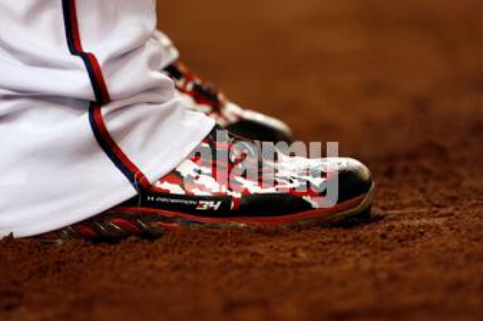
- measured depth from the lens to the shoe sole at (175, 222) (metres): 0.965
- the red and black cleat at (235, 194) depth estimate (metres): 0.968
